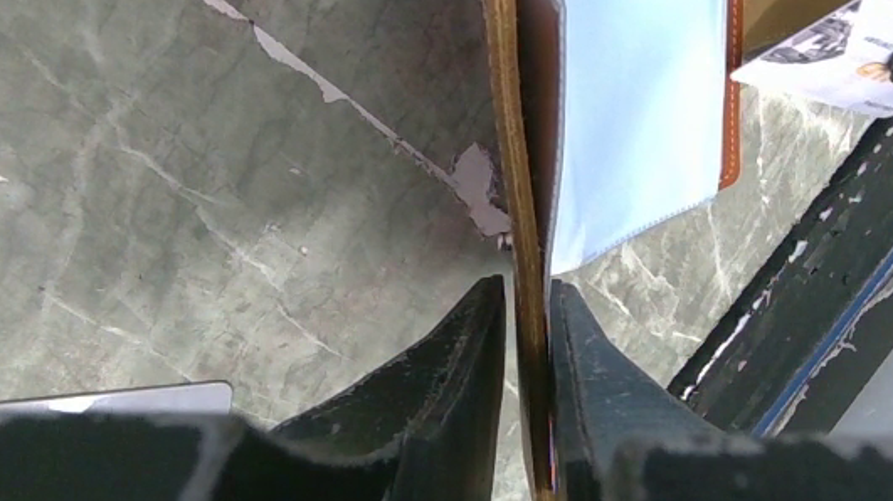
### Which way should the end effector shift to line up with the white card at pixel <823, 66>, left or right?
Right.

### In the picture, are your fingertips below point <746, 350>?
No.

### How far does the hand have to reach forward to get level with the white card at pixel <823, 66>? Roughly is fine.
8 cm.

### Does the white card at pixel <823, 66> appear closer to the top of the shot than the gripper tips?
Yes.

